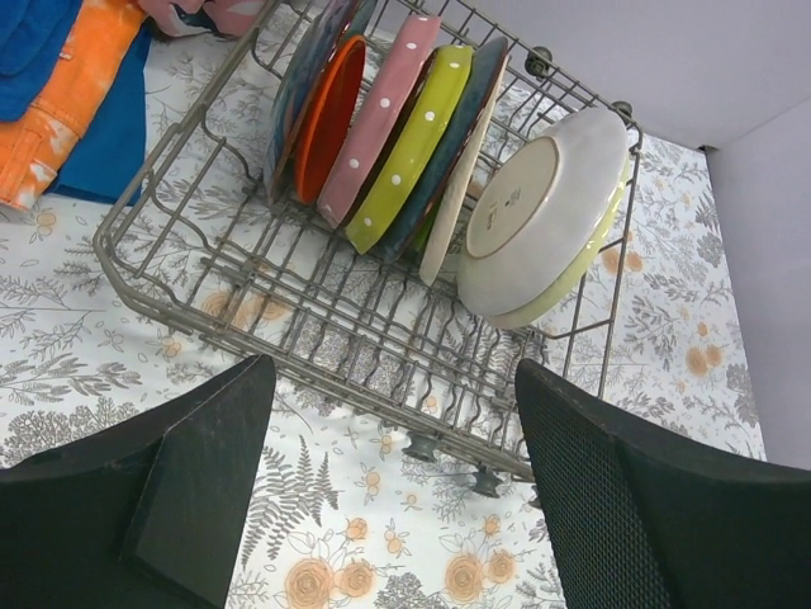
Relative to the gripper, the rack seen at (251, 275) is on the left.
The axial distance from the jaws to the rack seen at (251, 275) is 22.8 centimetres.
